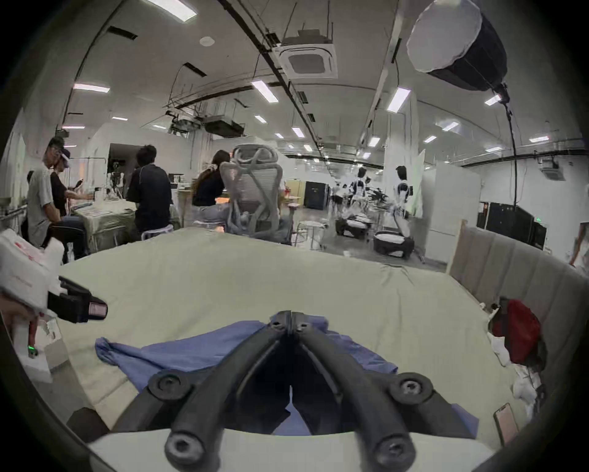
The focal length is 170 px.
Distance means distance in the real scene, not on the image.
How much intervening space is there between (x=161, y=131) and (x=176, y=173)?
195.7 centimetres

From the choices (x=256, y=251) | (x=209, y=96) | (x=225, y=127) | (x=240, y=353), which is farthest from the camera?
(x=225, y=127)

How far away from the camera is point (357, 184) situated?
338.3 centimetres

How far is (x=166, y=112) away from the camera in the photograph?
14.118 ft

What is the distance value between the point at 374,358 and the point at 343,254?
7.546ft

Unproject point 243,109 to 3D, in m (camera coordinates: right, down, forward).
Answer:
(-2.188, -5.430, 6.018)

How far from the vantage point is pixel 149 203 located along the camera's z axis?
3.578 ft

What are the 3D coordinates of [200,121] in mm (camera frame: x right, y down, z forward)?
(-3790, -4624, 5394)

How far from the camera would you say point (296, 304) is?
0.54 meters

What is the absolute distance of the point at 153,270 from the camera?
56.6cm

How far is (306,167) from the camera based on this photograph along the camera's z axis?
7.28 meters

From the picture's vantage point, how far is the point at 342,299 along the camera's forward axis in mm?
584

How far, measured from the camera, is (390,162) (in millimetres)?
4822

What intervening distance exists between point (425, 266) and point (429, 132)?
581.1 cm

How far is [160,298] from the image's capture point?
1.399ft

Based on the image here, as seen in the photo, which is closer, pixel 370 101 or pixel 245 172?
pixel 245 172

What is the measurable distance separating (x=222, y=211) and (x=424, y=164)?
12.102 feet

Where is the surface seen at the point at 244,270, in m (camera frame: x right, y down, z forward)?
(-0.213, 0.146, 0.723)

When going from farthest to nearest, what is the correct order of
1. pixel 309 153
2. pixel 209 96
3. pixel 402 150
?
pixel 309 153 → pixel 402 150 → pixel 209 96

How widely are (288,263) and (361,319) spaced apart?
1.506 ft

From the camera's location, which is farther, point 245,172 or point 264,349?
point 245,172

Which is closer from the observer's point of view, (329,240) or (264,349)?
(264,349)

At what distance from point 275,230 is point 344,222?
2.51 metres
